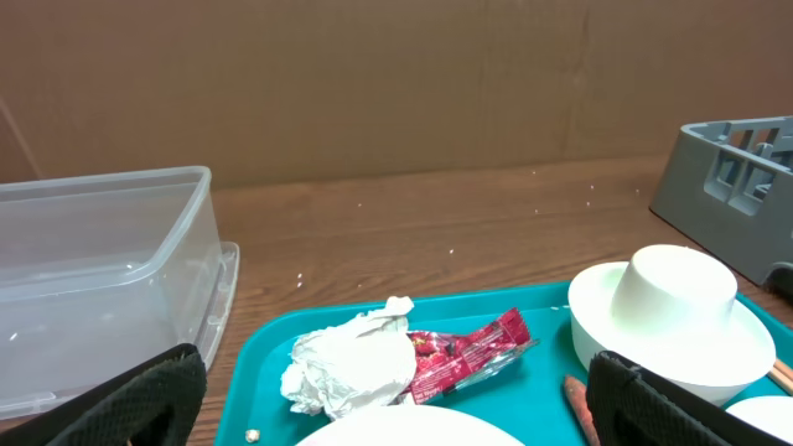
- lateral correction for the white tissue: left
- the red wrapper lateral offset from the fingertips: right 4.3 centimeters
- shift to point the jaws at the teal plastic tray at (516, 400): right 8.1 centimeters, down 15.4 centimeters
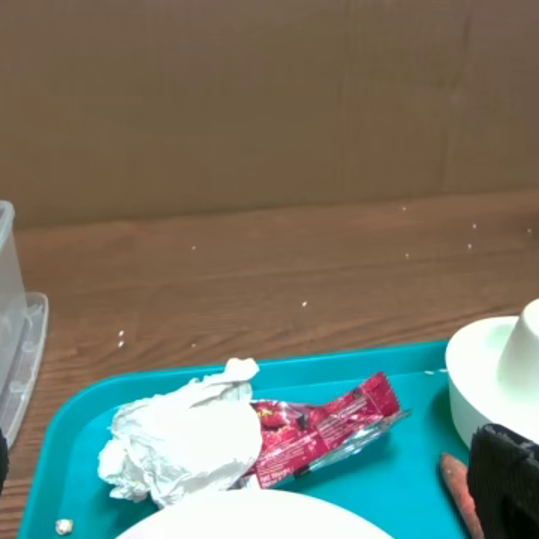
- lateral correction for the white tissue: left
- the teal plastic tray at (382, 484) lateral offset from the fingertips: right 8.1 centimeters
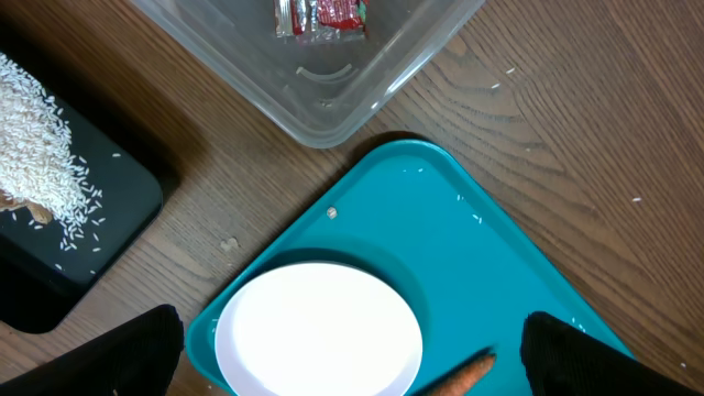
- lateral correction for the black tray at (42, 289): left
